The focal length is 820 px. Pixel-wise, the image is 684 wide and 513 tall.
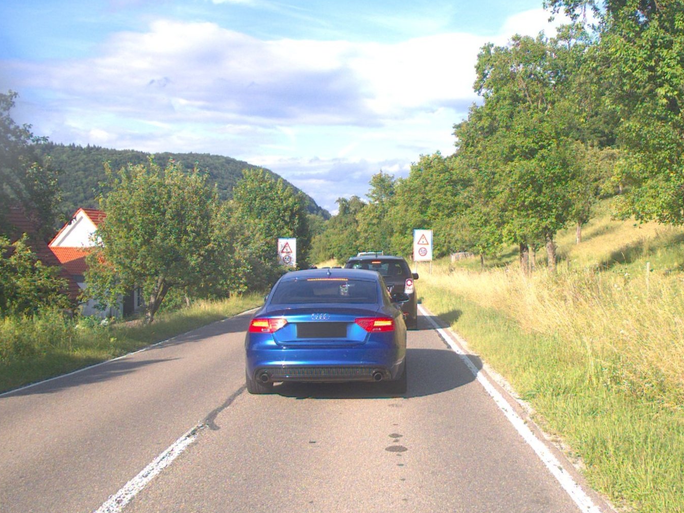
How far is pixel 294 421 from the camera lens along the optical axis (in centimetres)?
816

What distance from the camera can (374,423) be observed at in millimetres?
7723

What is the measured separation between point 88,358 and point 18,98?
472 cm

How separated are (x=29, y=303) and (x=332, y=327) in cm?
2755

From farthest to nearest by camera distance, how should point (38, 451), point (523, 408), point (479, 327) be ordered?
point (479, 327) → point (523, 408) → point (38, 451)

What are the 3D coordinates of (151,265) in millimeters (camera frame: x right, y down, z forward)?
(-7471, 328, 33134)

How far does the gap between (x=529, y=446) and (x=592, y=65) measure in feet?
34.3

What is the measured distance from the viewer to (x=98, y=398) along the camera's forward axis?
9.71 m

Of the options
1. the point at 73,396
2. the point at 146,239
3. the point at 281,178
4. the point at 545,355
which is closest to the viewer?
the point at 73,396

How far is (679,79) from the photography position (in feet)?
46.9

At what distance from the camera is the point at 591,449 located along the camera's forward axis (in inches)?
253

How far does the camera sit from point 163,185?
1352 inches

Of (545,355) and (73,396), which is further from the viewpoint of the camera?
(545,355)

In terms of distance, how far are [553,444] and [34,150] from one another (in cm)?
1177

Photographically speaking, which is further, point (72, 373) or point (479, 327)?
point (479, 327)

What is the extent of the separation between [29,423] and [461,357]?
6.87 m

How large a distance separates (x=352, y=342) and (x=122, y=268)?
26363 millimetres

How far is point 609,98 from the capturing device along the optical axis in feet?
51.2

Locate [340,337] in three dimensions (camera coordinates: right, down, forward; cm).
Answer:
(-2, 79, 856)

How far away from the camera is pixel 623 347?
9.79 metres

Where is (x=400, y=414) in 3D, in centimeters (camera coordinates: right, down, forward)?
(58, 149, 817)

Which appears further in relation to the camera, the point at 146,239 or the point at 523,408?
the point at 146,239

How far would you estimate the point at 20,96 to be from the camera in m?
15.4
